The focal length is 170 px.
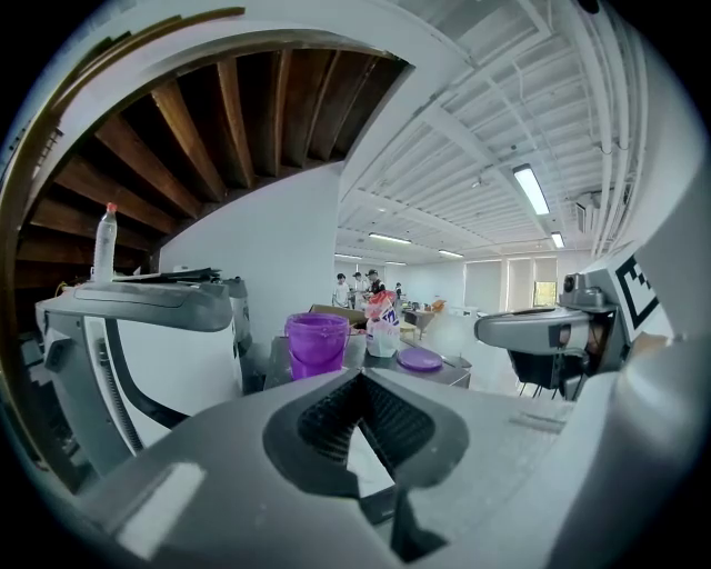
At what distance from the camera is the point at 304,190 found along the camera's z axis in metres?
1.51

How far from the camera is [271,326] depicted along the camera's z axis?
149.0cm

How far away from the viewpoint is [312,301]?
166.8cm

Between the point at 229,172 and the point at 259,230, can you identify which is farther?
the point at 259,230

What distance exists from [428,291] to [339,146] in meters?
5.30

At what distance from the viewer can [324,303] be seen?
1735mm

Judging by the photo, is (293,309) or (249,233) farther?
(293,309)

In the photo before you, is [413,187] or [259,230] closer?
[259,230]

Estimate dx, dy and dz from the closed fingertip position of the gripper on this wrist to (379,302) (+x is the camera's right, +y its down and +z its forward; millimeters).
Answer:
(80, 13, 570)

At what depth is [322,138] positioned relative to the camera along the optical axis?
3.870 feet

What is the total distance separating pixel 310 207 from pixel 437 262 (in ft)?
17.76

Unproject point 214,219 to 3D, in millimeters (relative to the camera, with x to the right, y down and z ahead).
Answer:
(-1256, -591, 1158)

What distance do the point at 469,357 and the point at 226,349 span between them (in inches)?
126.47

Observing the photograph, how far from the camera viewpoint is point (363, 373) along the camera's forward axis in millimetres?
103

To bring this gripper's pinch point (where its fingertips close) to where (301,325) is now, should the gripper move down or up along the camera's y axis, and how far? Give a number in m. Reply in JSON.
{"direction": "down", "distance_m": 0.032}

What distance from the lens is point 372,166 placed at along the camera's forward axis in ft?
4.99

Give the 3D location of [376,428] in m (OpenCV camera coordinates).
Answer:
(0.011, 0.083, 0.081)

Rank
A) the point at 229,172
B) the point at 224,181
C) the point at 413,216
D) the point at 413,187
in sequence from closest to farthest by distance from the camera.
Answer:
the point at 229,172 < the point at 224,181 < the point at 413,187 < the point at 413,216

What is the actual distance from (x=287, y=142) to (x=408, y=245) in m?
3.98

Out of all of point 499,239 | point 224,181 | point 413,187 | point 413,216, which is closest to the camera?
point 224,181

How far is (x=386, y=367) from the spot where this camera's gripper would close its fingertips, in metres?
0.45

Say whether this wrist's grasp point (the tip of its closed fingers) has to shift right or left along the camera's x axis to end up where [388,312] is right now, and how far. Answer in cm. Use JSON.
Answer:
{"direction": "right", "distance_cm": 11.7}

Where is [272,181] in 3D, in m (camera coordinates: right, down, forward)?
(-0.793, -0.979, 1.320)

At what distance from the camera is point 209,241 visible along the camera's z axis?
115.9 centimetres

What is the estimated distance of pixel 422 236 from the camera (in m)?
4.15

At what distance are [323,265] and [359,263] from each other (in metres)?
3.54

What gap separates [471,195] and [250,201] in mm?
2852
